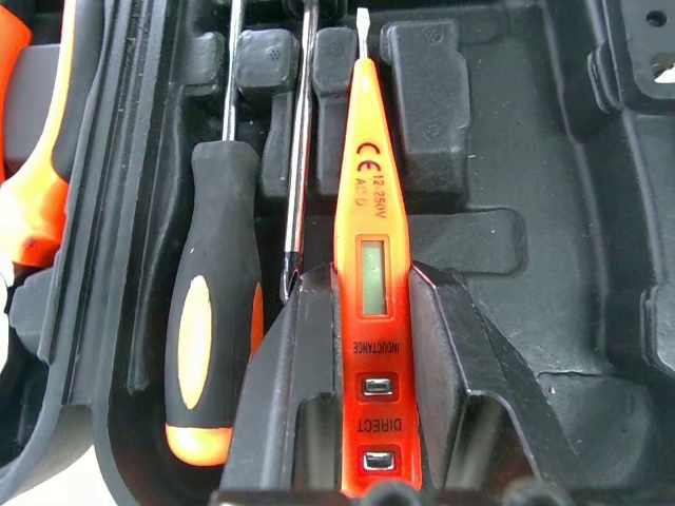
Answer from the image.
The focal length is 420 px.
Weighing the point at (x=597, y=51) against the point at (x=392, y=438) for camera distance, the nearer is the point at (x=392, y=438).
The actual distance between the point at (x=591, y=430) and the point at (x=560, y=187) is close to 2.5 inches.
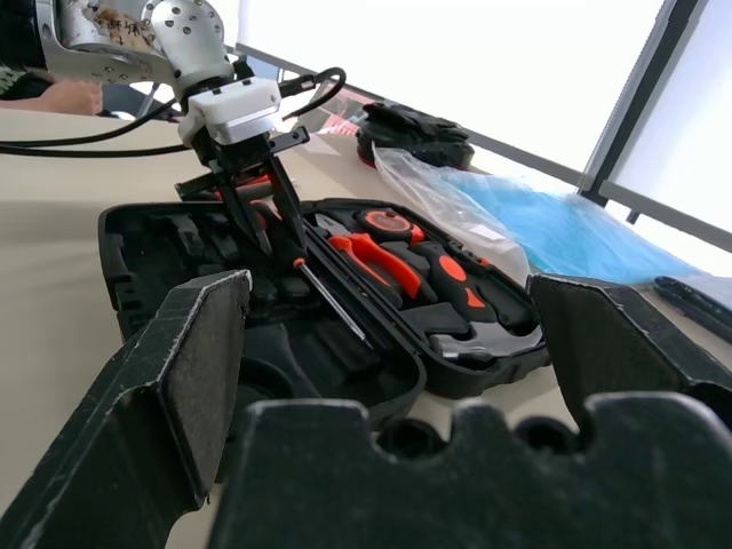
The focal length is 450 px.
Weighing the point at (x=358, y=254) against the point at (x=520, y=150) for camera distance, the nearer is the point at (x=358, y=254).
The actual distance between the point at (x=496, y=97) and the point at (x=693, y=275) is close to 22.5 inches.
